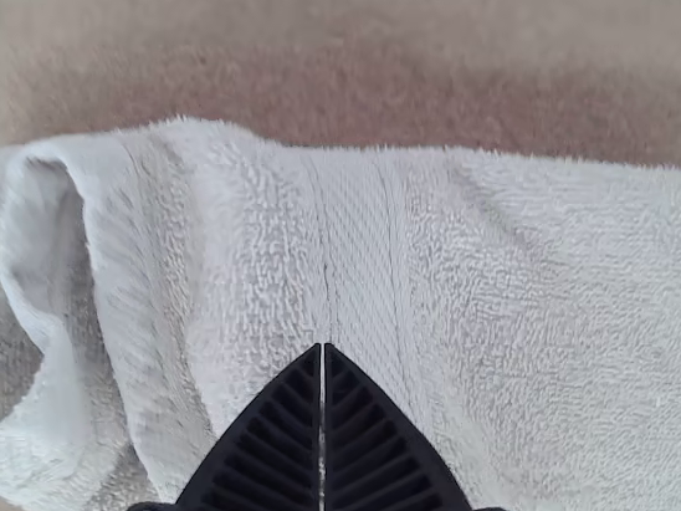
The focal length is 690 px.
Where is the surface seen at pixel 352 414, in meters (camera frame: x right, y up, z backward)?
(0.002, -0.030, -0.128)

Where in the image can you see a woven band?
(361, 240)

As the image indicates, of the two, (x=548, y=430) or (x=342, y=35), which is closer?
(x=548, y=430)

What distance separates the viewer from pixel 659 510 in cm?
16.5

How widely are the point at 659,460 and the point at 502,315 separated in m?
0.07

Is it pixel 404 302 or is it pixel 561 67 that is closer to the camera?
pixel 404 302

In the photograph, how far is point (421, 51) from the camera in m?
0.19

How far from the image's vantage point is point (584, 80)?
0.19m

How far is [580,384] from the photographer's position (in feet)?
0.56

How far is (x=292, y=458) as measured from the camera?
0.12 m

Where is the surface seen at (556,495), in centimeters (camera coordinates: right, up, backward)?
(5.9, -6.4, -16.7)

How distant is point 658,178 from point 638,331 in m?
0.04

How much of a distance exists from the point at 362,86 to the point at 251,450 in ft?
0.37

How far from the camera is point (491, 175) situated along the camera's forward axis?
0.18 meters

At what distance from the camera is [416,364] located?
170mm

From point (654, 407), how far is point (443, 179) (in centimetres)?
8.8

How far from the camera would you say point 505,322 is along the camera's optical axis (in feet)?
0.57
